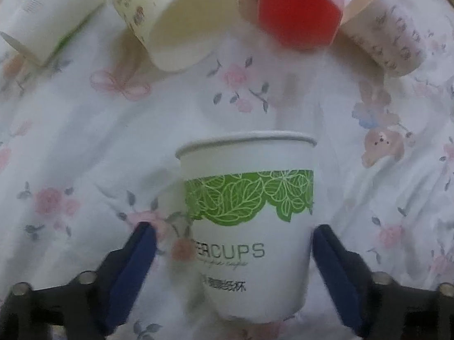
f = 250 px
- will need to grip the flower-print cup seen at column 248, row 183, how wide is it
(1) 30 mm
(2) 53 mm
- 2
